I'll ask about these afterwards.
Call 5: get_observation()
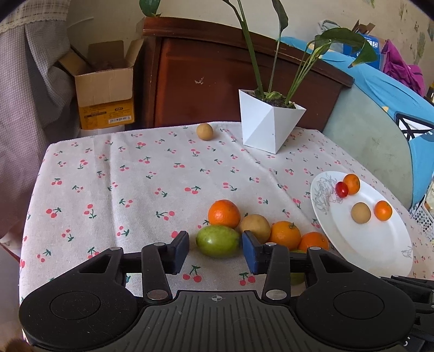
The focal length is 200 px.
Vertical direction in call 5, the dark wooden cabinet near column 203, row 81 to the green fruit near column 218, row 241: down.
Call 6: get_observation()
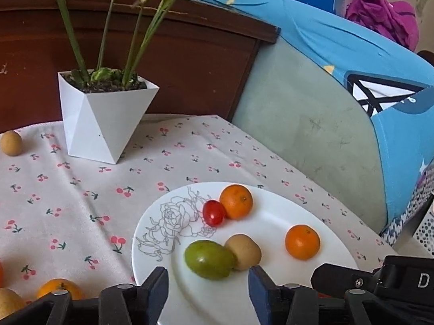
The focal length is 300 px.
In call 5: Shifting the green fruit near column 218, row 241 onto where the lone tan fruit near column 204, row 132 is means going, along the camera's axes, 20 millimetres to the left, 126 millimetres up and 150 millimetres forward.
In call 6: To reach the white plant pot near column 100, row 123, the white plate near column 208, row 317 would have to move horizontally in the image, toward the left.
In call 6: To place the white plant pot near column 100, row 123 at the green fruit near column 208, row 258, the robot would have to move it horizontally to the right in the image.
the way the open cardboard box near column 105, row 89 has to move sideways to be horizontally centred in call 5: right.
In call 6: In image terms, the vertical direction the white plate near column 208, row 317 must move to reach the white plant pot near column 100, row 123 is up.
